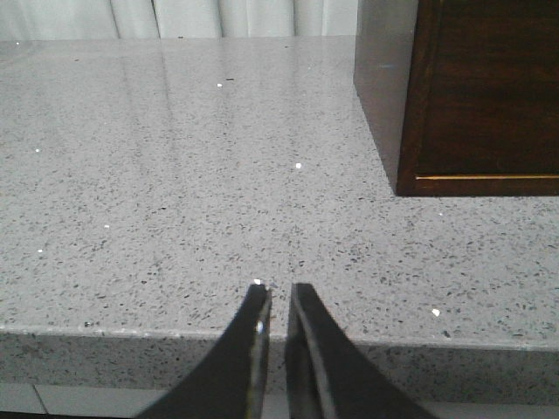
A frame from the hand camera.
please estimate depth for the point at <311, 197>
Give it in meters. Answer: 0.283 m
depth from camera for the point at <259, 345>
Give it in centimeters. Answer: 8.2 cm
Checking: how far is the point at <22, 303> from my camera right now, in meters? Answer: 0.210 m
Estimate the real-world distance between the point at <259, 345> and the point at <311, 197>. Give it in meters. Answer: 0.204 m
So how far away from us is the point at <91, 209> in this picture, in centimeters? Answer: 28.0 cm
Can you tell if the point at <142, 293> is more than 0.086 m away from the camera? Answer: yes
